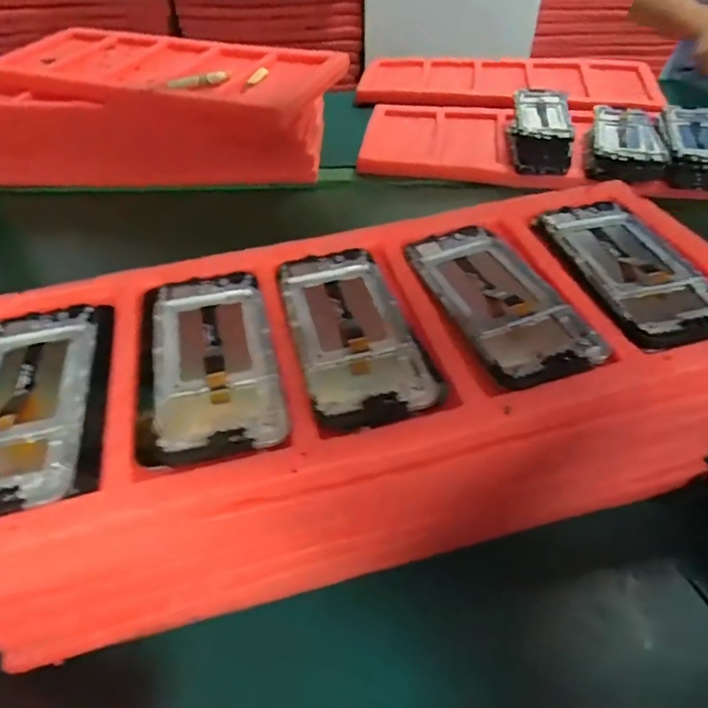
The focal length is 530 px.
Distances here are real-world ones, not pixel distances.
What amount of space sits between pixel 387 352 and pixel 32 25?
7.297 ft

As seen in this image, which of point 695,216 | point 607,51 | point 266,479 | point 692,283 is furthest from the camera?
point 607,51

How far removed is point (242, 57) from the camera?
83.4cm

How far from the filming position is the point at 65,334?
1.180 ft

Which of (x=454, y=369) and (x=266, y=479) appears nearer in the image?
(x=266, y=479)

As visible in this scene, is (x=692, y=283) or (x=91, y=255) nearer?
(x=692, y=283)

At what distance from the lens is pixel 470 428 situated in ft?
0.99

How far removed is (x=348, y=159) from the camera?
1073 mm

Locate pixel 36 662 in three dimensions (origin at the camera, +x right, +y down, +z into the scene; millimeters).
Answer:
(-205, 200, 342)

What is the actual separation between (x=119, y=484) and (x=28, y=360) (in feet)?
0.42

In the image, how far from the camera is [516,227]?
0.43m

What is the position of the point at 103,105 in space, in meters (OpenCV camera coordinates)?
(-0.360, -0.358, 0.745)

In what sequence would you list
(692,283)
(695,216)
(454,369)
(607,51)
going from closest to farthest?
1. (454,369)
2. (692,283)
3. (695,216)
4. (607,51)

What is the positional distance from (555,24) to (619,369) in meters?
1.66

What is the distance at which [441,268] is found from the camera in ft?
1.30

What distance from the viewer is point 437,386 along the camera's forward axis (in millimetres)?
317

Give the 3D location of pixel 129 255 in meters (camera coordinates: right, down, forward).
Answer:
(-0.388, -0.170, 0.901)

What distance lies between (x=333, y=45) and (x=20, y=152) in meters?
1.25

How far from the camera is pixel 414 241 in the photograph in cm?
42.2

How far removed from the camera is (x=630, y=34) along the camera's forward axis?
1.51m

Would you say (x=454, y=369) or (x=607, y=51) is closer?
(x=454, y=369)

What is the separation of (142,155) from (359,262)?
0.58 meters

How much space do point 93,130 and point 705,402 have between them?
33.01 inches
